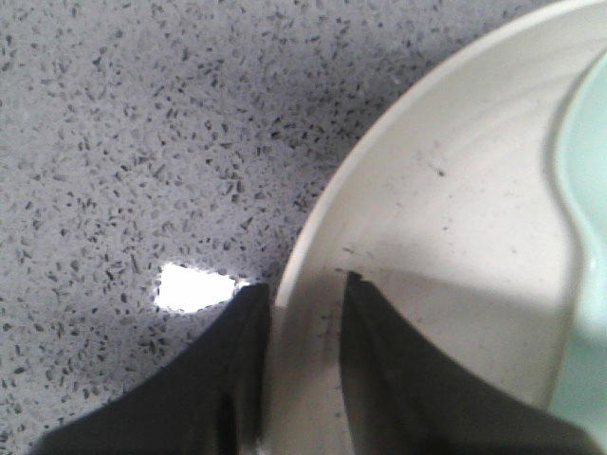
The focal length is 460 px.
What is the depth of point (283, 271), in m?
0.134
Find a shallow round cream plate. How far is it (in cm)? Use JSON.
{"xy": [441, 208], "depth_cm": 13.0}
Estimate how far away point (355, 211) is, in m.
0.128
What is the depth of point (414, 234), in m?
0.131
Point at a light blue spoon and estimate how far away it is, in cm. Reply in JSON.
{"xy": [580, 392], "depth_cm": 12.8}
